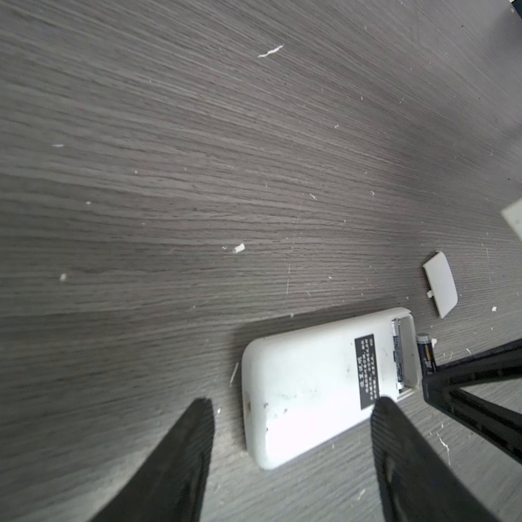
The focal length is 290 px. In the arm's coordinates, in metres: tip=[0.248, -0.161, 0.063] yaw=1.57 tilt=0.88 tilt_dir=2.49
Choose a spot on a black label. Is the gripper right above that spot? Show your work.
Black label: pixel (364, 343)
Where the gripper would land: (217, 386)
Offset right in the picture ≈ 0.082 m
Offset up in the picture ≈ 0.014 m
Picture right, in the arm's axes = (cos(yaw), sin(yaw)) = (cos(1.57), sin(1.57)) = (0.001, 1.000)
Picture up, in the arm's axes = (-sin(yaw), cos(yaw)) = (-1.000, 0.001)
Move = offset right * picture right + offset up * picture up = 0.082 * (0.001, 1.000) + 0.014 * (-1.000, 0.001) = (-0.014, 0.082) m
New position = tip + move = (0.248, -0.161) + (-0.014, 0.082) = (0.234, -0.079) m
Distance to move = sqrt((-0.014)^2 + 0.082^2) = 0.083 m
Lined up (within 0.02 m)? 0.083 >= 0.02, so no
